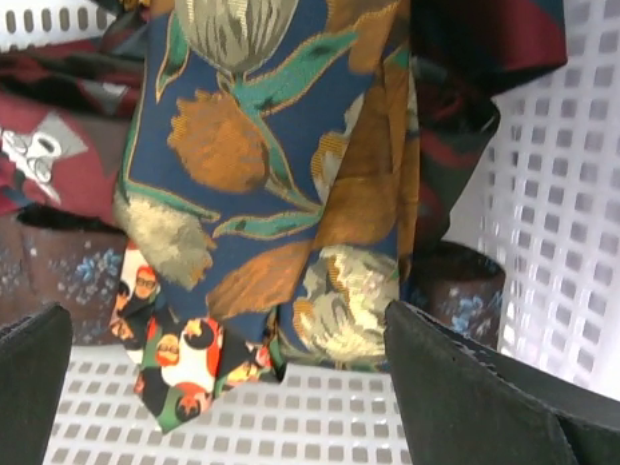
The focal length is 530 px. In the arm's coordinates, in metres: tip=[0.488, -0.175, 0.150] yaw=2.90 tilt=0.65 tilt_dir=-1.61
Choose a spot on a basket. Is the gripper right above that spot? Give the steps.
Basket: at (298, 464)
Going straight down, the gripper lands at: (248, 264)
Offset right in the image ≈ 0.023 m
Offset up in the image ≈ -0.092 m
Image right, in the arm's axes = (cos(yaw), sin(yaw)) = (cos(2.90), sin(2.90)) = (-0.971, 0.239)
Image up, in the arm's axes = (-sin(yaw), cos(yaw)) = (-0.239, -0.971)
Move = offset right × image right + offset up × image up = 0.023 × (-0.971, 0.239) + (-0.092) × (-0.239, -0.971) = (0.000, 0.095) m
Target = tip + move = (0.488, -0.175) + (0.000, 0.095) = (0.488, -0.080) m
Distance to move = √(0.000² + 0.095²) = 0.095 m
Lined up (within 0.02 m)? 0.095 ≥ 0.02, so no
